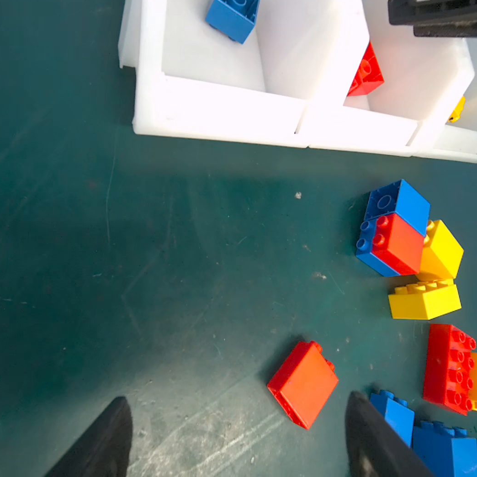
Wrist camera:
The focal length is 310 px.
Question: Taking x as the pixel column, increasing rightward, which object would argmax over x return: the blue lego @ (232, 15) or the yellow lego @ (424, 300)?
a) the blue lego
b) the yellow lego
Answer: b) the yellow lego

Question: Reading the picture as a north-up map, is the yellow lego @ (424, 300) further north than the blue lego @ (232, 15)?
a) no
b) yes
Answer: a) no

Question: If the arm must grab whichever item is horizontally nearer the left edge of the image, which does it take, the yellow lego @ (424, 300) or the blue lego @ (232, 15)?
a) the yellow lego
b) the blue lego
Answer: b) the blue lego

